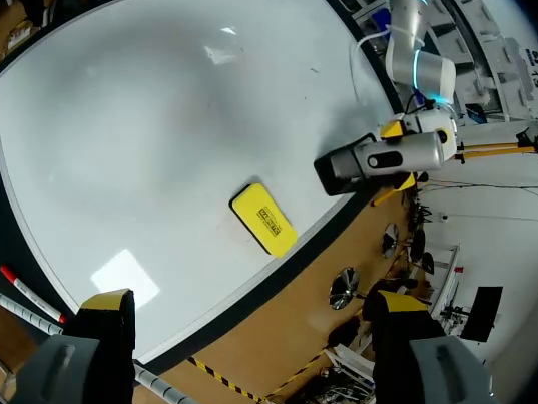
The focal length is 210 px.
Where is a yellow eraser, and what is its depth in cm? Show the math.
Pixel: (253, 206)
Edge pixels: (250, 232), (279, 209)
Size in the image = √((279 - 250)² + (232 - 209)²) = 37 px
Physical size ≈ 5.3 cm
Depth = focal length × physical size / size in the image = 210 × 5.3 / 37 = 30.1 cm
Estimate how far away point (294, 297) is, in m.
1.324
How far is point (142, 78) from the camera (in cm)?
23.4
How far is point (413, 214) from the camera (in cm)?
212.2
